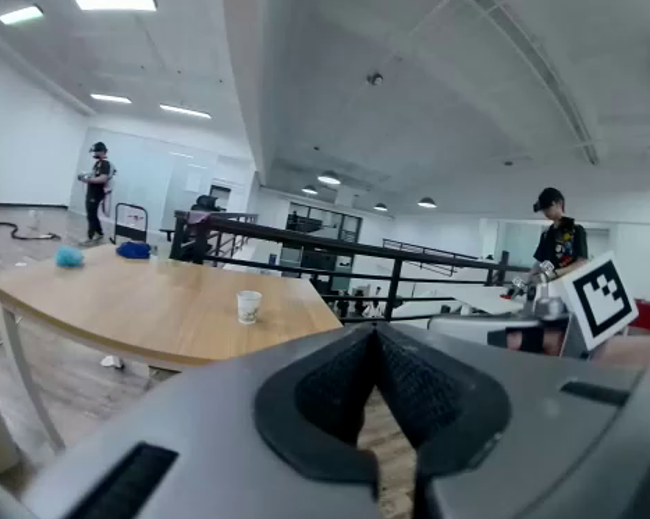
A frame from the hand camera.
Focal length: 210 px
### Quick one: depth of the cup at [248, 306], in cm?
67.8cm

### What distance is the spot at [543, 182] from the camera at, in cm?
299.2cm

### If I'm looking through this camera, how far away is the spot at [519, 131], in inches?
92.6in

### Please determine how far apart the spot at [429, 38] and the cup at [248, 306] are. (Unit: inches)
127.3in

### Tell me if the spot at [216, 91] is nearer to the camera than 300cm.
no

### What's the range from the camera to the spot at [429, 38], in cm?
147.4cm

